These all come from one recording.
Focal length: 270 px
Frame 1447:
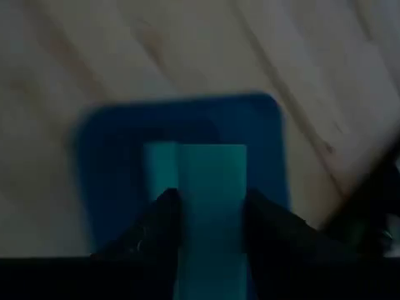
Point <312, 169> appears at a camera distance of 281 millimetres.
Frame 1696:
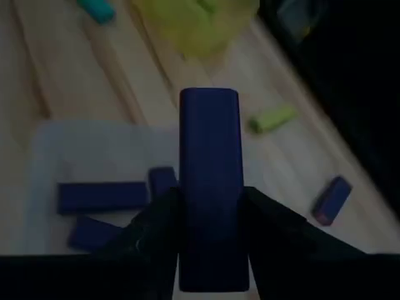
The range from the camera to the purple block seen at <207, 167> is 102 millimetres.
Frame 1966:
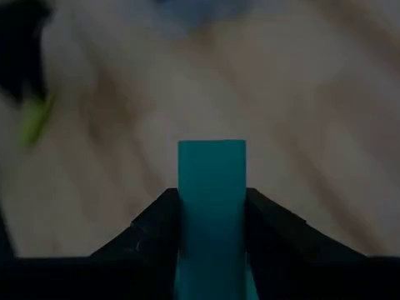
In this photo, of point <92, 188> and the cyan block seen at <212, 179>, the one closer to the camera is the cyan block seen at <212, 179>.
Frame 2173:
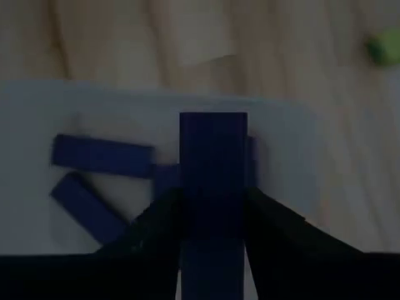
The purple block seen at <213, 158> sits 97 millimetres from the camera.
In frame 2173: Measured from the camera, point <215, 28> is 213 millimetres away.
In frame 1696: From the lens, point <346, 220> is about 352 millimetres away.
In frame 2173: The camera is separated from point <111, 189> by 210 millimetres.
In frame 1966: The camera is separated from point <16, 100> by 329 millimetres.
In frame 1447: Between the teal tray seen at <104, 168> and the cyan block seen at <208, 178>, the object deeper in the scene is the teal tray.
